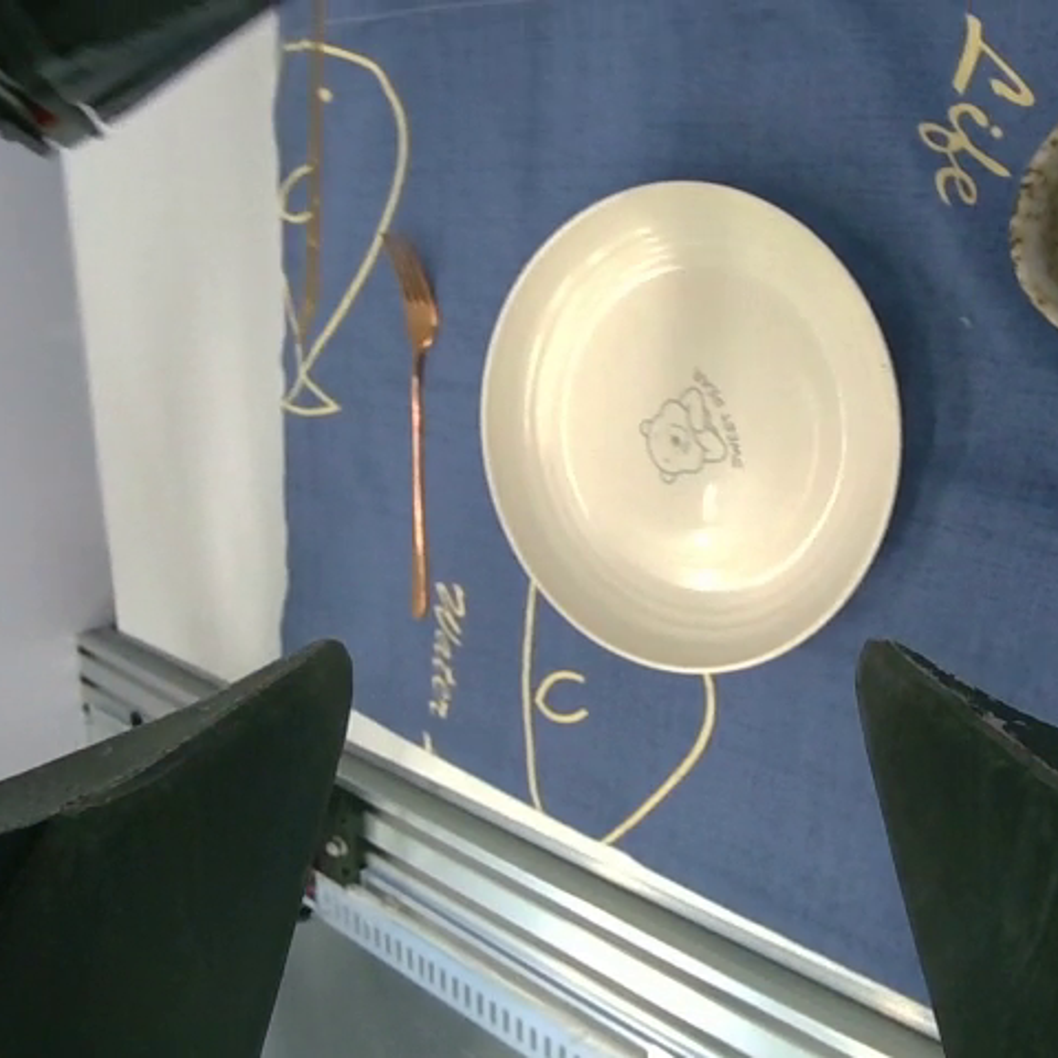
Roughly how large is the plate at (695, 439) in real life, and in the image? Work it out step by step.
Real size ≈ 19.6 cm
Edge pixels: (691, 184), (691, 671)
Size in pixels = 671 − 184 = 487 px
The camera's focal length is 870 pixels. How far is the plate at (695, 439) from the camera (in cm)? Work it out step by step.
Distance = focal length × real size ÷ size in pixels = 870 × 19.6 ÷ 487 = 35.0 cm
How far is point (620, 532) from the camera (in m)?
0.404
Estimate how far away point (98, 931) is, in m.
0.076
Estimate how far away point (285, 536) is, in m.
0.568
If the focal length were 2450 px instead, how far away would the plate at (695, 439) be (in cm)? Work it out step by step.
Distance = focal length × real size ÷ size in pixels = 2450 × 19.6 ÷ 487 = 98.6 cm
